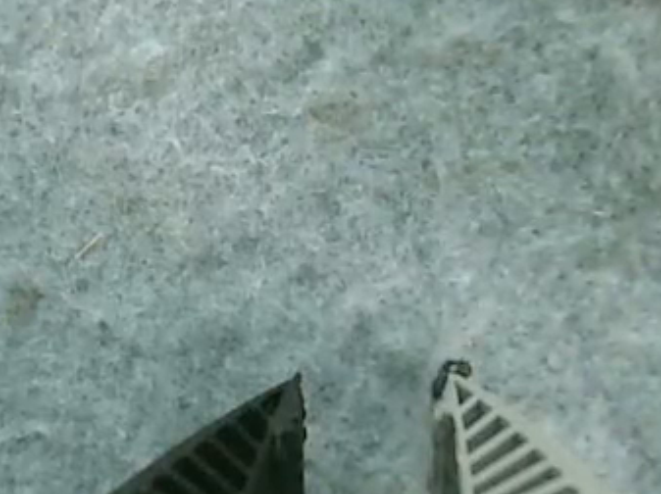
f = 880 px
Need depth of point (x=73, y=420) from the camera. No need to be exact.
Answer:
13 cm
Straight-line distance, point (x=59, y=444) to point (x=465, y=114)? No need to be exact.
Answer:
8 cm
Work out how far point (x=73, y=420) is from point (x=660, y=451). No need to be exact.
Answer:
9 cm
